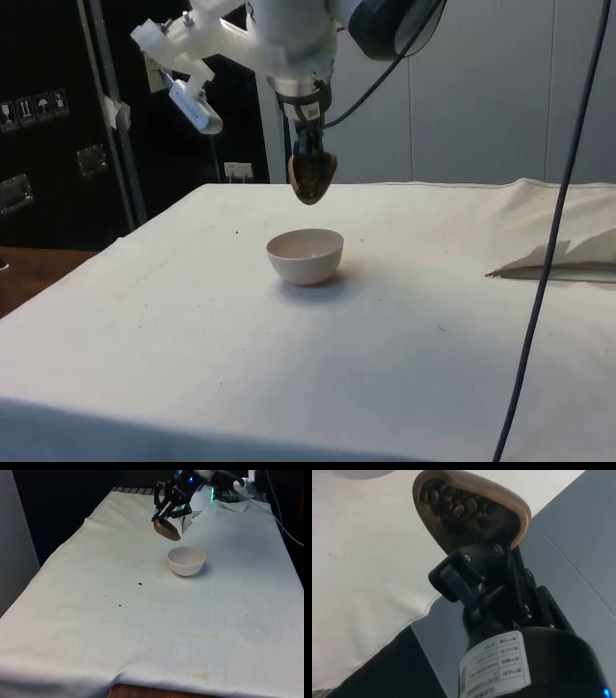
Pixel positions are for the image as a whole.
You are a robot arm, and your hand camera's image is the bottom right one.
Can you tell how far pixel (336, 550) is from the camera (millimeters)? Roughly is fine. Approx. 400mm
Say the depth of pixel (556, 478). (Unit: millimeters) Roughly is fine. Approx. 543mm
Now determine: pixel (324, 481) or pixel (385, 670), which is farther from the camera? Pixel (385, 670)
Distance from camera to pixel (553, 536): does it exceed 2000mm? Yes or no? No
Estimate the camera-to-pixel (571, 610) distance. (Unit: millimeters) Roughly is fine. Approx. 1190mm
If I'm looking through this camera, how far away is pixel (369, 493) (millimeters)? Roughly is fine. Approx. 352mm
